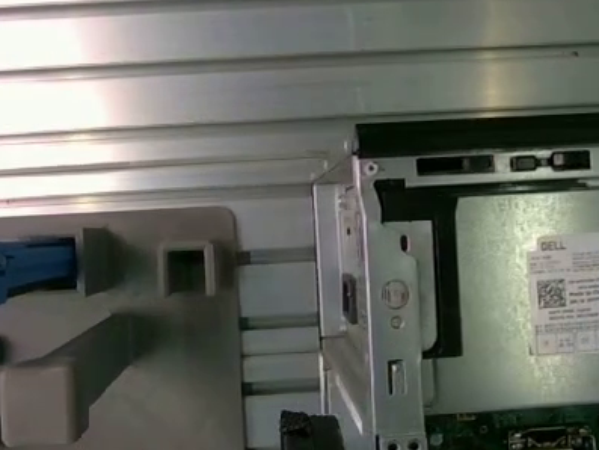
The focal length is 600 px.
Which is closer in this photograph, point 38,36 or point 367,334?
point 367,334

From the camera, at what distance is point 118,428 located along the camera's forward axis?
35.3 centimetres

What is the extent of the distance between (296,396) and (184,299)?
90mm

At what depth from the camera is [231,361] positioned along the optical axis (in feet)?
1.179

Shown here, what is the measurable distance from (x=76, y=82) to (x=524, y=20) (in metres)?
0.283

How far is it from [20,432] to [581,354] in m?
0.203

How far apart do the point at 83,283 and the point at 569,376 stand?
9.22 inches

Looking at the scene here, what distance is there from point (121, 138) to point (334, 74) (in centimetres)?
13.7

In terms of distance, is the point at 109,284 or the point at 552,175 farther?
the point at 109,284

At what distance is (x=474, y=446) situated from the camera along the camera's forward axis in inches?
13.89

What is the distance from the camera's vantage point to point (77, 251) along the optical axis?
12.41 inches

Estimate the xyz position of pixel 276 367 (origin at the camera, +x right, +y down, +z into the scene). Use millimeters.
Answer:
(-14, 86, 365)

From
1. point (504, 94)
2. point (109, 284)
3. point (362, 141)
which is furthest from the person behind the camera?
point (504, 94)

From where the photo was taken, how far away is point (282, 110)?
0.366m

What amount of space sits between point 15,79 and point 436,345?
298mm

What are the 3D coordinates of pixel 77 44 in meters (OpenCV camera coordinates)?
(-0.137, -0.111, 0.357)

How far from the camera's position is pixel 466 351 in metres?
0.212

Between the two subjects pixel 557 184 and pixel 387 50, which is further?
pixel 387 50

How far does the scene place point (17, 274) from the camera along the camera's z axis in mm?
247

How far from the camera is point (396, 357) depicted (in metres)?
0.196

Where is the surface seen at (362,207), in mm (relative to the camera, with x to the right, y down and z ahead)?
(21, -6, 198)

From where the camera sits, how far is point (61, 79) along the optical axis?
35.7cm

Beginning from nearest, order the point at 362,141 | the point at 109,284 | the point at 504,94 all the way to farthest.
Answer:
the point at 362,141 < the point at 109,284 < the point at 504,94
